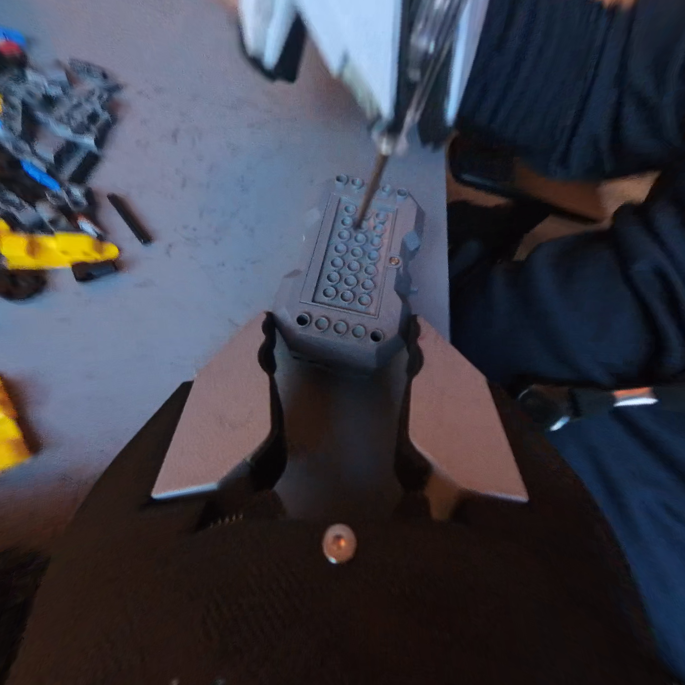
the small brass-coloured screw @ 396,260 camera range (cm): 13.2
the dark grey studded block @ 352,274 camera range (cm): 13.1
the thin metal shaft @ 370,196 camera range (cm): 11.2
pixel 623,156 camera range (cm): 25.2
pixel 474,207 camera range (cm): 67.4
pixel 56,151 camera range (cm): 13.9
